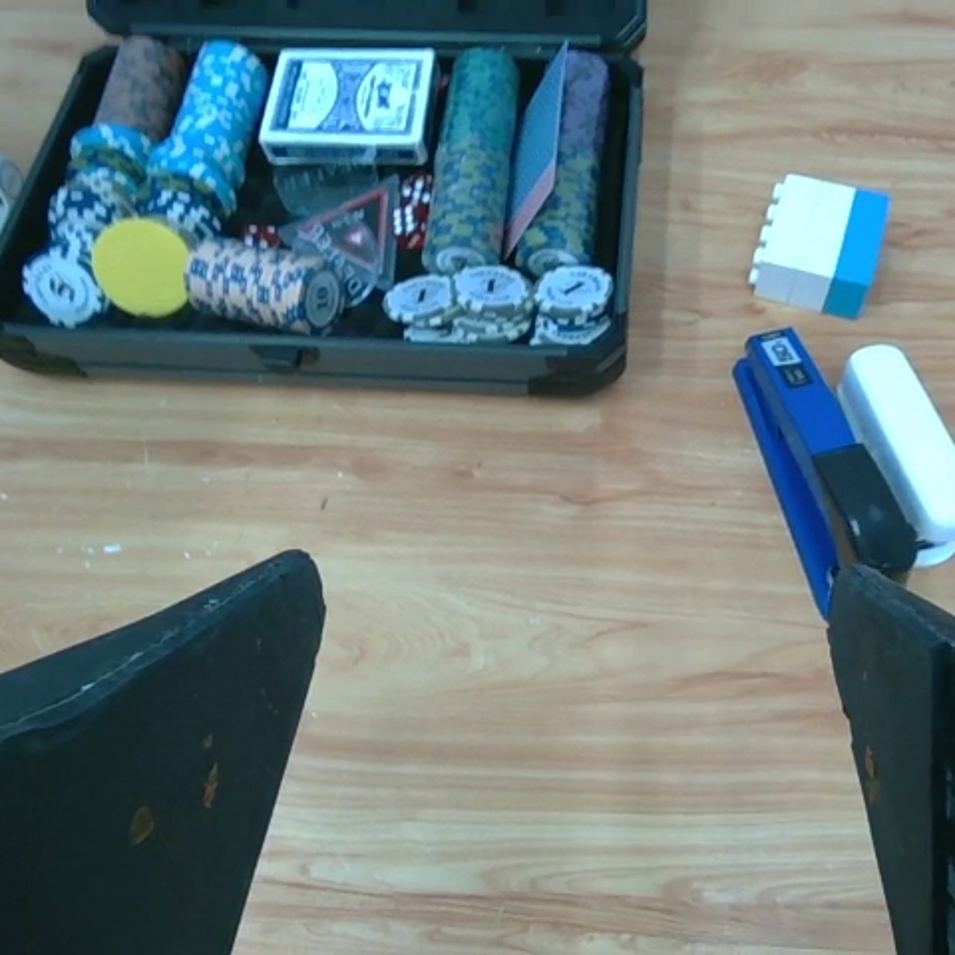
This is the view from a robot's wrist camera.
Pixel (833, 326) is 0.0 cm above the table.
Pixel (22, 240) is 4.3 cm above the table.
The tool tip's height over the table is 24.7 cm.
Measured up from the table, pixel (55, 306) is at 3.0 cm.
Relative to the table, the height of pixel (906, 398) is 4.3 cm.
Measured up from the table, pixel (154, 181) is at 5.8 cm.
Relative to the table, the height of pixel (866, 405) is 3.8 cm.
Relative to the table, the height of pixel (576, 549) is 0.0 cm.
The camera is 39.0 cm above the table.
